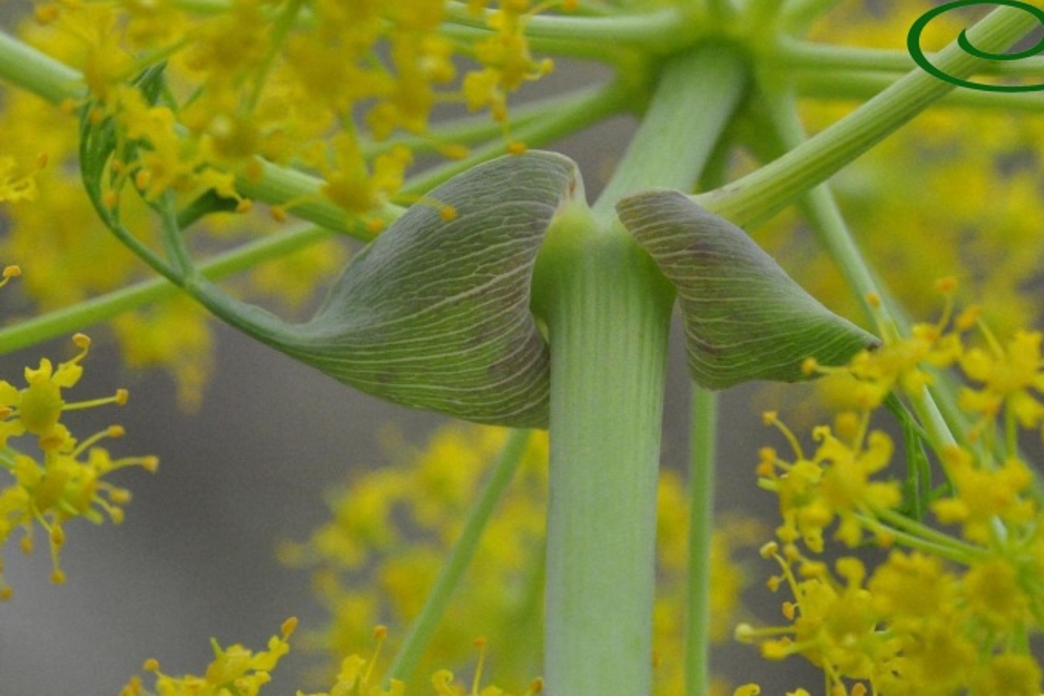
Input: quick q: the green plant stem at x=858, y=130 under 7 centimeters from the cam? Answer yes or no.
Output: no
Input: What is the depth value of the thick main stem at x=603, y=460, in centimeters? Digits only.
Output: 16.2
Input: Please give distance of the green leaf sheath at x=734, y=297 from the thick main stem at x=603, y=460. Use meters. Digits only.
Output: 0.013
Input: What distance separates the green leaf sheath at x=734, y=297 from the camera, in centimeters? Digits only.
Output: 16.3
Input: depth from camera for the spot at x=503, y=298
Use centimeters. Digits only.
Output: 16.6
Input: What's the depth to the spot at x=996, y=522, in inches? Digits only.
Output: 6.2
